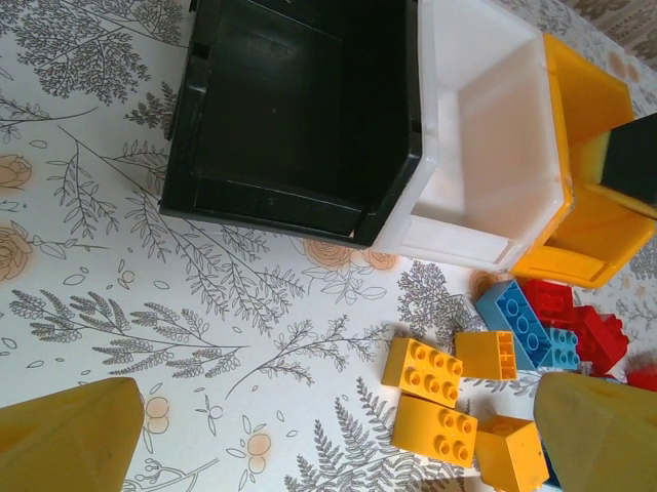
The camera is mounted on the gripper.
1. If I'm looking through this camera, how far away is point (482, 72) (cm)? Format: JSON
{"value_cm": 32.8}
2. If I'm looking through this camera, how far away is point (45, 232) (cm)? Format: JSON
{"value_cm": 19.1}
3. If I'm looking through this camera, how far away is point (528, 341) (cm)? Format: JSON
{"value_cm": 30.3}
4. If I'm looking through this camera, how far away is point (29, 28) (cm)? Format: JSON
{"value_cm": 20.7}
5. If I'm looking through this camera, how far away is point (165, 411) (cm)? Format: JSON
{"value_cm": 19.9}
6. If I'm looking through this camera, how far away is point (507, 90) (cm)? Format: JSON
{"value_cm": 30.9}
